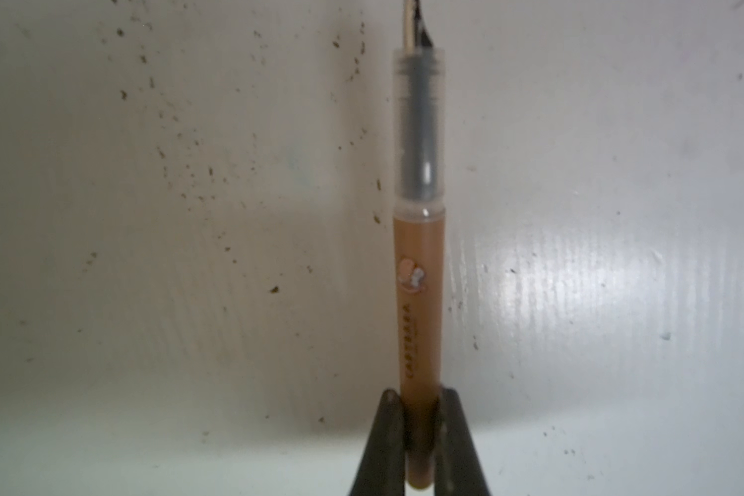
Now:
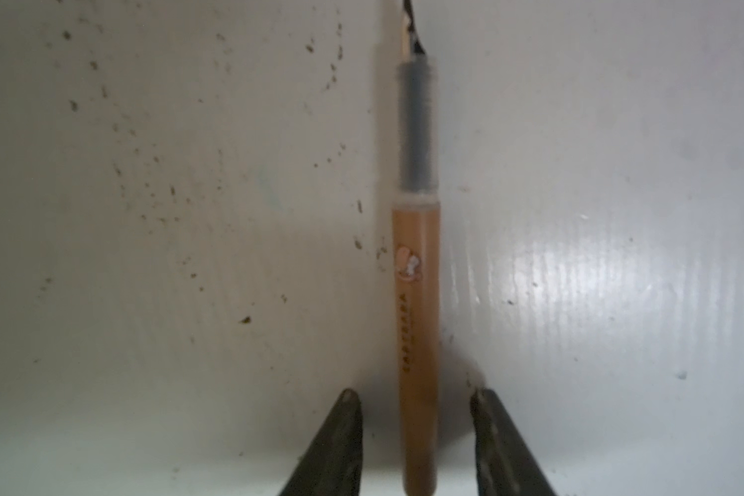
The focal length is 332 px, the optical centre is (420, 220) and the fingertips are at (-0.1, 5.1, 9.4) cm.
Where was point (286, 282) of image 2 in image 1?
[312, 255]
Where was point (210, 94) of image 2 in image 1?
[246, 84]
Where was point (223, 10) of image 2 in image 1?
[260, 10]
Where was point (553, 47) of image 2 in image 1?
[548, 42]
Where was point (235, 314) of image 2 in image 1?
[265, 284]
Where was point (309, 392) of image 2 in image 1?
[330, 356]
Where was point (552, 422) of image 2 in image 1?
[549, 380]
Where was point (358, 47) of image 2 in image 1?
[378, 44]
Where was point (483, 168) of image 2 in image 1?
[488, 150]
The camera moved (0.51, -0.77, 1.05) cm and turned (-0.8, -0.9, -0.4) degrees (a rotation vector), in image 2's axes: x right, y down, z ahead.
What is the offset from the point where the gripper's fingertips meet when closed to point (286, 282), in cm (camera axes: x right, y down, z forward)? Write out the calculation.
In image 1: (312, 255)
Lens distortion: small
With the camera's turn undone = (312, 255) rotated by (0.8, 0.9, 0.4) degrees = (318, 249)
Parallax in y = 249 - 282 = -33 px
Pixels from centre = 249 - 220 = 29 px
Depth = (focal length × move down - pixels from centre × move ahead) / parallax = (332 × (-0.77) - 29 × 1.05) / (-33) = (-255.64 - 30.45) / (-33) = -286.09 / (-33) = 8.7 cm
Right of the camera = (x - centre x) × depth / focal length = (286 - 420) × 8.7 / 332 = -3.5 cm
Down from the camera = (y - centre y) × depth / focal length = (282 - 220) × 8.7 / 332 = 1.6 cm
From the fingertips = (right, down, depth) - fingertips = (-3.5, 1.6, 8.7) - (-0.1, 5.1, 9.4) = (-3.4, -3.5, -0.7) cm
Would the fingertips close on that exact spot? no
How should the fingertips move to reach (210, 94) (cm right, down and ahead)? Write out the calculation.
In image 1: (246, 84)
Lens distortion: small
With the camera's turn undone = (246, 84) rotated by (0.8, 0.9, 0.4) degrees = (253, 78)
Parallax in x = 253 - 210 = 43 px
Pixels from centre = 253 - 420 = -167 px
Depth = (focal length × move right - pixels from centre × move ahead) / parallax = (332 × 0.51 - (-167) × 1.05) / 43 = (169.32 - (-175.35)) / 43 = 344.67 / 43 = 8.0 cm
Right of the camera ≈ -5.1 cm
Down from the camera ≈ -2.8 cm
From the fingertips = (right, down, depth) - fingertips = (-5.1, -2.8, 8.0) - (-0.1, 5.1, 9.4) = (-5.0, -7.9, -1.4) cm
Would the fingertips close on that exact spot? no
